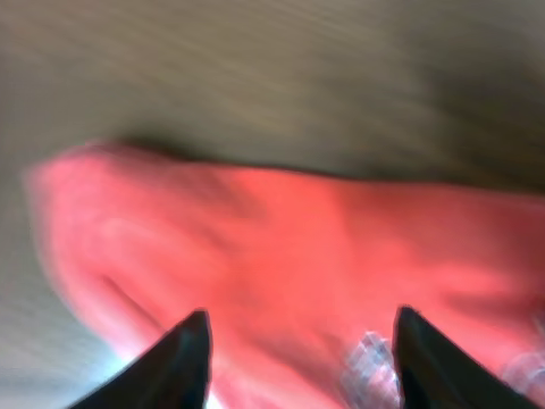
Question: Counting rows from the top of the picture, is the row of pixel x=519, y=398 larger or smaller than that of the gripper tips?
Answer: Larger.

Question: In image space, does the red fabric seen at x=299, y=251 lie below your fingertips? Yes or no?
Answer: No.

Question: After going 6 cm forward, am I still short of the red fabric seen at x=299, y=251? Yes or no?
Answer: Yes.

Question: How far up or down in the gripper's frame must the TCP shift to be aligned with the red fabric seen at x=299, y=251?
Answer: Down: 4.9 cm.

